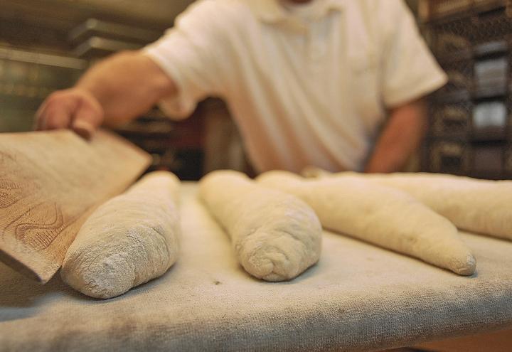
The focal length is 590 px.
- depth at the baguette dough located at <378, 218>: 0.745 metres
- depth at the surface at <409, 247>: 0.691 metres
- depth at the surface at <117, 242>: 0.601 metres
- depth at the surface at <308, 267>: 0.653 metres
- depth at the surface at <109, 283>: 0.584 metres
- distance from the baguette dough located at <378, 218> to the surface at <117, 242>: 0.329 metres
